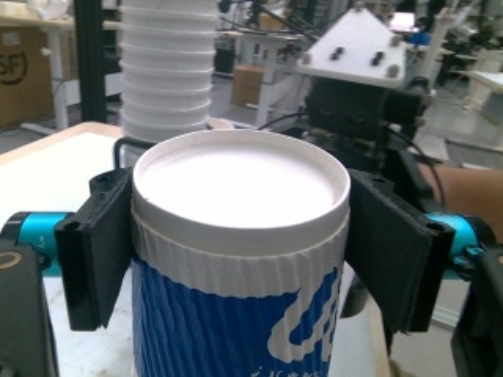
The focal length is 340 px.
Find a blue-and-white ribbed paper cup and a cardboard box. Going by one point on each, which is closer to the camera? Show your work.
Blue-and-white ribbed paper cup: at (241, 209), depth ≈ 8.1 cm
Cardboard box: at (8, 66), depth ≈ 219.8 cm
Depths: 8.1 < 219.8
Answer: blue-and-white ribbed paper cup
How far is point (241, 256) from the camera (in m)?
0.070
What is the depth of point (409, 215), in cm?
7.4
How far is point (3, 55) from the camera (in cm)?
215.4
